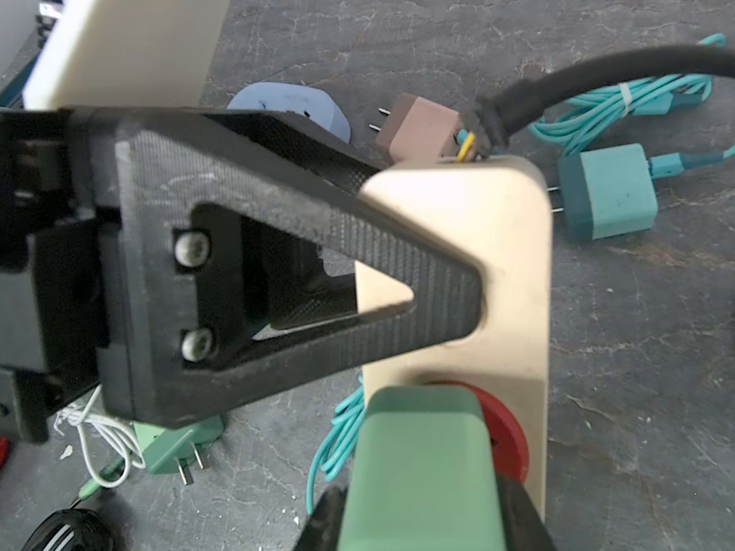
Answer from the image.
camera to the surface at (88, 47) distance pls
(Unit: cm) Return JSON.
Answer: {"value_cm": 11.0}
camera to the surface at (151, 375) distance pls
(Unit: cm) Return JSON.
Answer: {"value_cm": 10.7}
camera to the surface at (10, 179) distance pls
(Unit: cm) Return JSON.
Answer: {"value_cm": 9.5}
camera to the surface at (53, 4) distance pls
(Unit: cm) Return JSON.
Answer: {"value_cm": 12.7}
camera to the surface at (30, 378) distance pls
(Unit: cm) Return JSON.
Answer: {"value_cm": 10.5}
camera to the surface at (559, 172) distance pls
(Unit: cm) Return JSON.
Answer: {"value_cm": 24.1}
